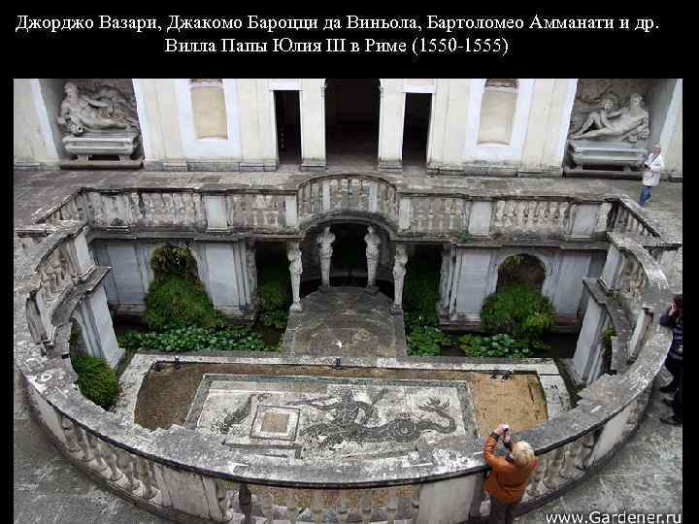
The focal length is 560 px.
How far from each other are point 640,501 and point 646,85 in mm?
15285

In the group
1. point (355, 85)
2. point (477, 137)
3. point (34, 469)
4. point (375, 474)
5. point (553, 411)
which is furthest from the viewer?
point (355, 85)

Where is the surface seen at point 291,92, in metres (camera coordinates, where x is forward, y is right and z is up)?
(22.61, -2.35, 6.90)

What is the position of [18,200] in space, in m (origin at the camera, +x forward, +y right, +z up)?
(15.94, -9.49, 1.77)

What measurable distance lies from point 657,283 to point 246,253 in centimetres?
1006

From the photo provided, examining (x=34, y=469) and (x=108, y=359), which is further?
(x=108, y=359)

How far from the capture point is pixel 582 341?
43.9 feet

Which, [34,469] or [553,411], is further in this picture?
[553,411]

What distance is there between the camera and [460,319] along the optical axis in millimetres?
15922

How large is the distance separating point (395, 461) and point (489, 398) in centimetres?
657

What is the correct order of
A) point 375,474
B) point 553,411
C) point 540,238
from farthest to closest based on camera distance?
point 540,238
point 553,411
point 375,474

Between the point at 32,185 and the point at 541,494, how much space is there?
1648 cm

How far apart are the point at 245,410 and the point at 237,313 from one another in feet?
15.1

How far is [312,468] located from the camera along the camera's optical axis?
20.7 feet

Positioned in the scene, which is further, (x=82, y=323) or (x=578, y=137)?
(x=578, y=137)

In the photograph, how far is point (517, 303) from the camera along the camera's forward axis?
1535 cm

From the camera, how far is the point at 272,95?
16.9 metres

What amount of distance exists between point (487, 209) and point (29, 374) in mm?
10729

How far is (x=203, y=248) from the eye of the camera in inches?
597

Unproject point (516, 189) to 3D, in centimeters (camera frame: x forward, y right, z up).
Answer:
(1609, 485, 210)

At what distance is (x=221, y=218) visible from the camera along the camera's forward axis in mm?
14688

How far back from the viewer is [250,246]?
15500 mm

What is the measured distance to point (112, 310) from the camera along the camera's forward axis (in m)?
16.1
